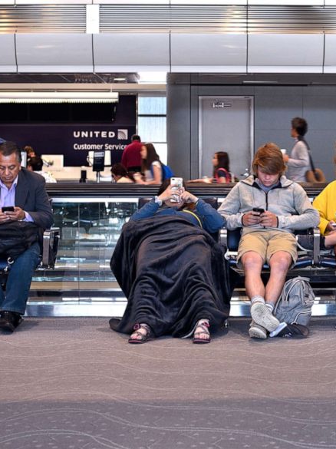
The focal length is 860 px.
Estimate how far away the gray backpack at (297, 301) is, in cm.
533.6
